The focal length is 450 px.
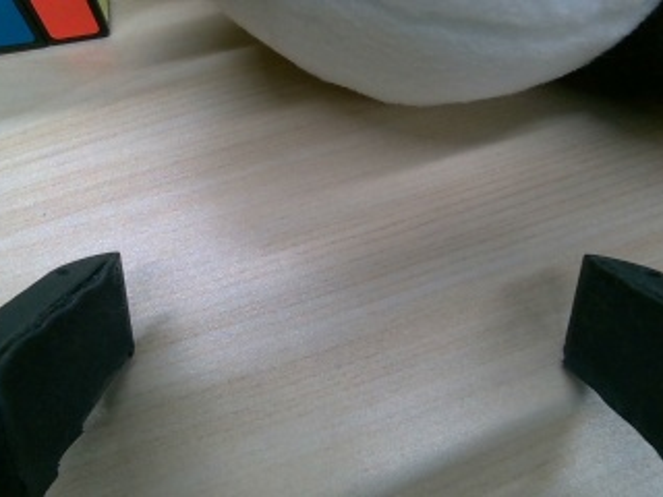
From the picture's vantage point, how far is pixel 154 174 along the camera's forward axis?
0.376 feet

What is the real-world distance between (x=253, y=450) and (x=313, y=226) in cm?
5.1

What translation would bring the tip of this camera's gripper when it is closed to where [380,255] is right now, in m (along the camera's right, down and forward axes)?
(0.008, -0.006, -0.007)

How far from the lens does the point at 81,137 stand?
119mm

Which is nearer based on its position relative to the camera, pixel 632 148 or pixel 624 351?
pixel 624 351

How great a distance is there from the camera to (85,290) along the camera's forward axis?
69 mm

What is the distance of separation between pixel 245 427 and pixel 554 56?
92 mm

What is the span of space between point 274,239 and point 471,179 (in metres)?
0.053

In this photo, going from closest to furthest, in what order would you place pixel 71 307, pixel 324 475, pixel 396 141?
pixel 71 307 → pixel 324 475 → pixel 396 141

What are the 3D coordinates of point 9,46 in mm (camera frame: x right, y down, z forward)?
(-97, -61, 129)

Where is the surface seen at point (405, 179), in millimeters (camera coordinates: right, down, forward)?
(19, -18, 117)

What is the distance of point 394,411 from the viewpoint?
9.2 centimetres

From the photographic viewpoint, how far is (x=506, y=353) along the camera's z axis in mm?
98

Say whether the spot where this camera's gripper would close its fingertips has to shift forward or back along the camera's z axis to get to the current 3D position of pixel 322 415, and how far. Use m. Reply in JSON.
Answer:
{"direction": "back", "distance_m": 0.023}

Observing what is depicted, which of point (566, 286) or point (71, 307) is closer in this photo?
point (71, 307)

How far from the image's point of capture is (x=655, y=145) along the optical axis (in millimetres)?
125

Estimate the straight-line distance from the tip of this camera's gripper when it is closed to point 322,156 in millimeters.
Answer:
33

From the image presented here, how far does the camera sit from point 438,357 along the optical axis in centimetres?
9.7

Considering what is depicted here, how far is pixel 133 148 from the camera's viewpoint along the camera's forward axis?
0.118m

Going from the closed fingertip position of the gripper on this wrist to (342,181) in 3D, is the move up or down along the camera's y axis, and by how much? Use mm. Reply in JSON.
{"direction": "up", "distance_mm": 25}

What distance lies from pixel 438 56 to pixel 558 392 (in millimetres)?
72

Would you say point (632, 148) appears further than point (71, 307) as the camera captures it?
Yes

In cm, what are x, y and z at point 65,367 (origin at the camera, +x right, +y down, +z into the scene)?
(-3.9, 1.8, 6.4)

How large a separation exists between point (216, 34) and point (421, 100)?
76mm

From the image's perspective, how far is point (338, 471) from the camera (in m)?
0.087

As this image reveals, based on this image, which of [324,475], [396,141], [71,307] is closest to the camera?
[71,307]
